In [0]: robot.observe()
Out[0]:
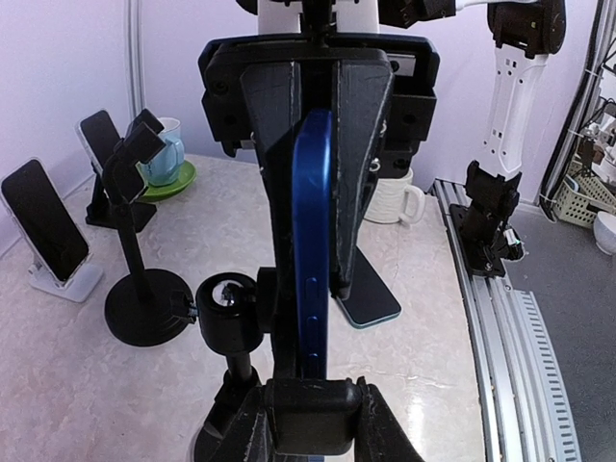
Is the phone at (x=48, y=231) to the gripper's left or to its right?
Left.
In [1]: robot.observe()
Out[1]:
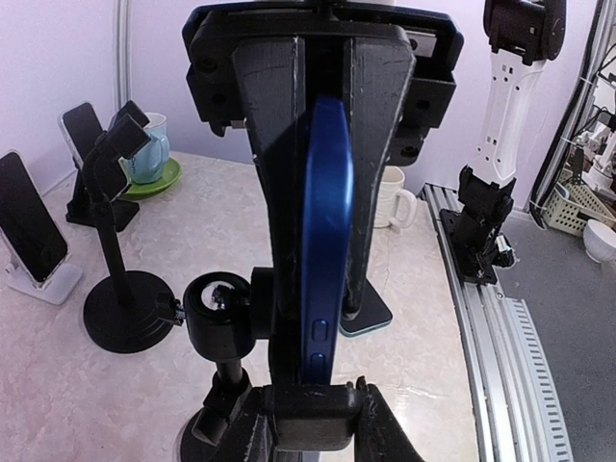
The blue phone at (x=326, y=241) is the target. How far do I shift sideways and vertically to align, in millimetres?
Right by 2 mm, then up by 60 mm.
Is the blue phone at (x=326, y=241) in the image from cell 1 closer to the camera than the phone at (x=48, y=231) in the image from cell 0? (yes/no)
Yes.
